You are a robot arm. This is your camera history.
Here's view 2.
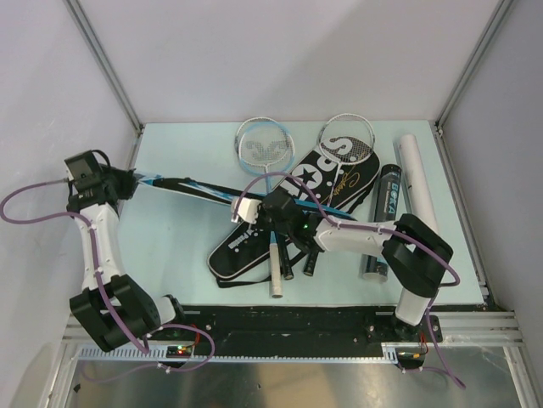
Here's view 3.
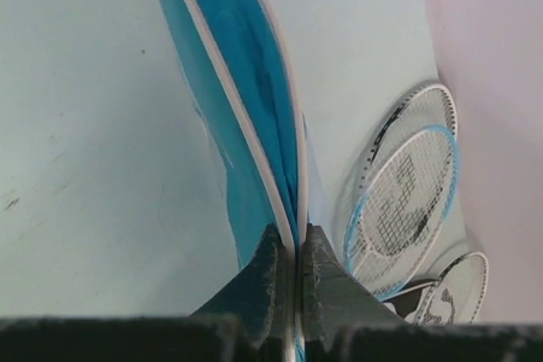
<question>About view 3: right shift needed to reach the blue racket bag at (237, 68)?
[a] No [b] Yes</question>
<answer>a</answer>
